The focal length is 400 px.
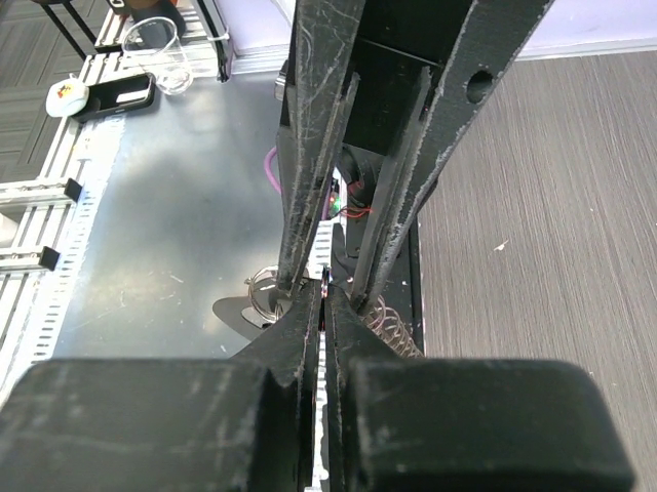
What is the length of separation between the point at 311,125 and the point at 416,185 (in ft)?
0.121

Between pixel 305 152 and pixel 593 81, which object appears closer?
pixel 305 152

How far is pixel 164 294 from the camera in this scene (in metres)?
0.532

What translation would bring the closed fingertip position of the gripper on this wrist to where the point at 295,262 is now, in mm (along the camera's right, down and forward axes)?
(-8, -12, -20)

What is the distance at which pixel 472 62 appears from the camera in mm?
115

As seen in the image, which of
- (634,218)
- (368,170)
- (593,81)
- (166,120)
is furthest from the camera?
(166,120)

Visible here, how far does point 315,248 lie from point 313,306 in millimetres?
414

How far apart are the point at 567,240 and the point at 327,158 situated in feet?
1.537

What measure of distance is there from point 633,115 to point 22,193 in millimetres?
902

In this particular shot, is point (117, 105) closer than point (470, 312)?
No

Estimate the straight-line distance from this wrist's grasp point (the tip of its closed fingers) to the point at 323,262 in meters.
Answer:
0.370

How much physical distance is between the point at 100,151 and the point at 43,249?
0.633ft

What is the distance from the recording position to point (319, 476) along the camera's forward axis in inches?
16.40

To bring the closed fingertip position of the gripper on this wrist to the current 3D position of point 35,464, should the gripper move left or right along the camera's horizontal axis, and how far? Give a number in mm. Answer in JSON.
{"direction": "left", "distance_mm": 19}

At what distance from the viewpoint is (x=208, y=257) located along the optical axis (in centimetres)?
54.6

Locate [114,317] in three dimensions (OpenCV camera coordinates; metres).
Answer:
(-0.286, 0.095, 0.529)

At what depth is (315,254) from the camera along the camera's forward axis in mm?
526

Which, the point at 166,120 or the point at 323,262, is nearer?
the point at 323,262

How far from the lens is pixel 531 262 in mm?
484

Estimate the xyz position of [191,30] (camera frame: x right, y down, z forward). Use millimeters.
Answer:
(-263, -410, 757)

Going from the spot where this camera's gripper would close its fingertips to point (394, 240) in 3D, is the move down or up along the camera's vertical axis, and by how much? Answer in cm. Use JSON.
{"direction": "up", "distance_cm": 2.0}

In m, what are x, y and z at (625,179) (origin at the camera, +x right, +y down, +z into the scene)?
(0.380, -0.085, 0.511)

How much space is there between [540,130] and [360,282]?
54.2cm

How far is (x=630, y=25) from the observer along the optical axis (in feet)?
2.061

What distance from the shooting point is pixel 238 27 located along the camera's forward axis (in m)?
0.662

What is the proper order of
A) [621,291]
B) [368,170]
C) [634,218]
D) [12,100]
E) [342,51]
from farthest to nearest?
1. [12,100]
2. [634,218]
3. [621,291]
4. [368,170]
5. [342,51]

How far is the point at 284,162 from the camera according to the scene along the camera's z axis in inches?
6.50
